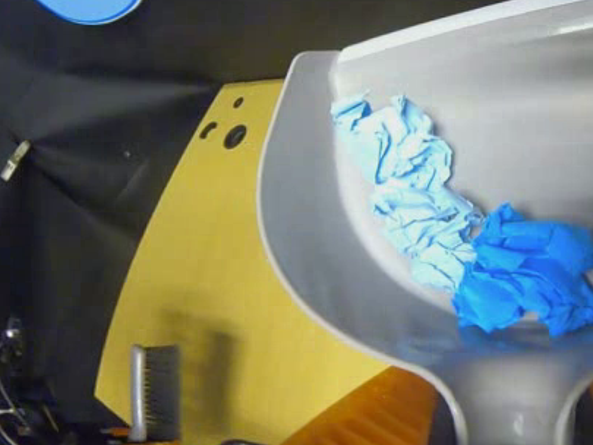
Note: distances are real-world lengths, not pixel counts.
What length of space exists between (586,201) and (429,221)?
0.200 ft

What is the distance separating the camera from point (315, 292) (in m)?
0.163

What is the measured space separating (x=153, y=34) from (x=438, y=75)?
0.617 meters

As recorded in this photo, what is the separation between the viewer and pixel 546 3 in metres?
0.149

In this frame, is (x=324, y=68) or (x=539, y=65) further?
(x=324, y=68)

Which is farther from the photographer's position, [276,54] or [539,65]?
[276,54]

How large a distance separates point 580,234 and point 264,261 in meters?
0.586

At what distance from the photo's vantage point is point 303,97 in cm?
21.1

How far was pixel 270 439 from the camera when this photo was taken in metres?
0.568

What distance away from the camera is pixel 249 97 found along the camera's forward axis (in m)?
0.898

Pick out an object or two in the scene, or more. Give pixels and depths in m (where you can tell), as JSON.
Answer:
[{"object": "pale blue wad", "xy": [403, 182], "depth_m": 0.188}, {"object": "dark blue wad", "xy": [524, 280], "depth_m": 0.142}, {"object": "broom", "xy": [154, 391]}]

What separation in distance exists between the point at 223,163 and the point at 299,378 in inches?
17.85

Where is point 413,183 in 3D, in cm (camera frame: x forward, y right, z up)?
(18.6, 4.8, 1.8)

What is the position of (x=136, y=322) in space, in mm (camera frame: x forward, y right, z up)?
(823, -312, -211)

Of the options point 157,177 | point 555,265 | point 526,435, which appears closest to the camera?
point 526,435

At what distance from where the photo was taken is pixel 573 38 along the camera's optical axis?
145mm

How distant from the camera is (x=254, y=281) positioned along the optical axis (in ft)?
2.289

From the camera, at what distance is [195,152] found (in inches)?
35.94
